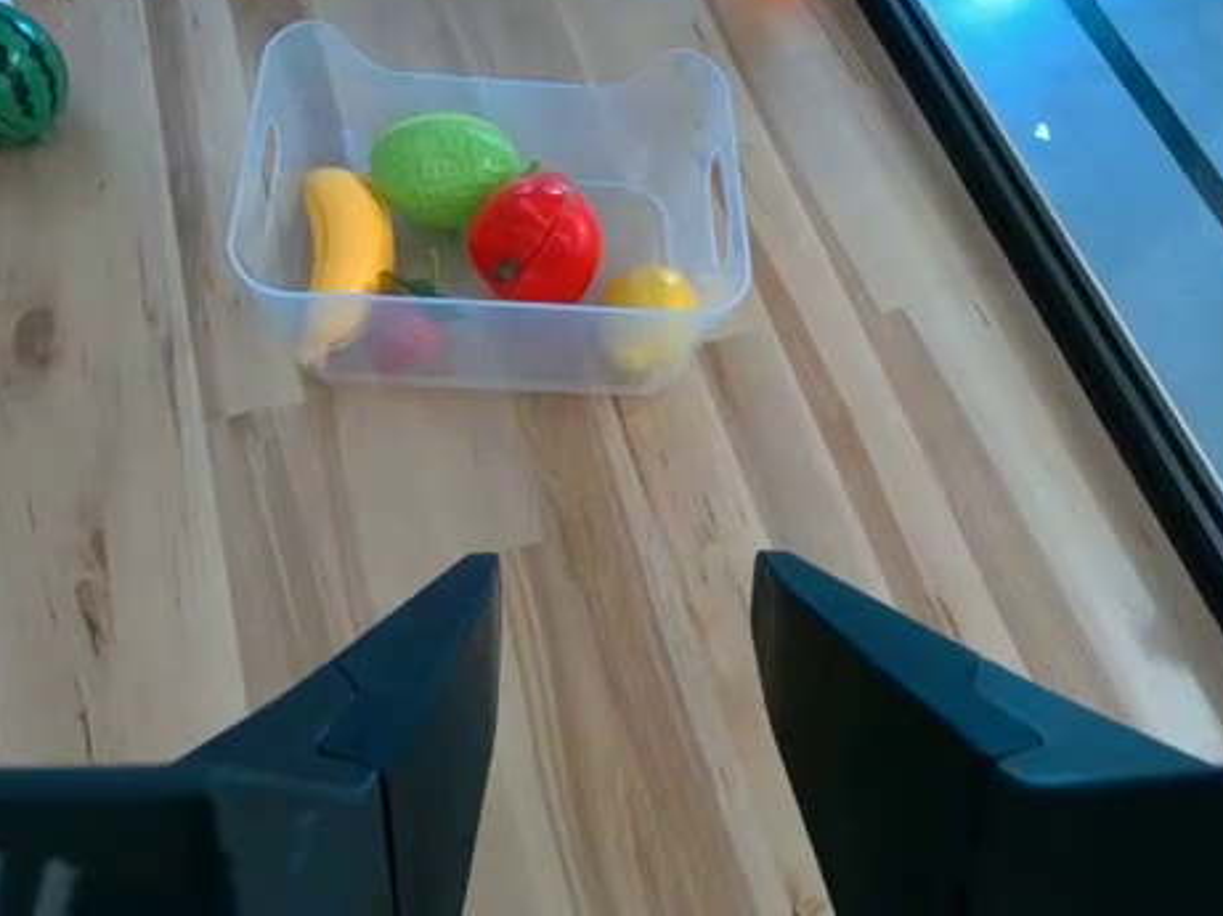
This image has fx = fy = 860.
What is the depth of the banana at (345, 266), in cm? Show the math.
Physical size: about 3.5 cm
Endpoints: (313, 265), (392, 268)
Size in the image = sqrt((392 - 313)^2 + (268 - 265)^2) = 79 px
Distance = focal length * physical size / size in the image = 860 * 3.5 / 79 = 38.1 cm
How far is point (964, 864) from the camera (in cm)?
6.0
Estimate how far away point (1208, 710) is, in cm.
36.3
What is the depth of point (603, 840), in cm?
31.7
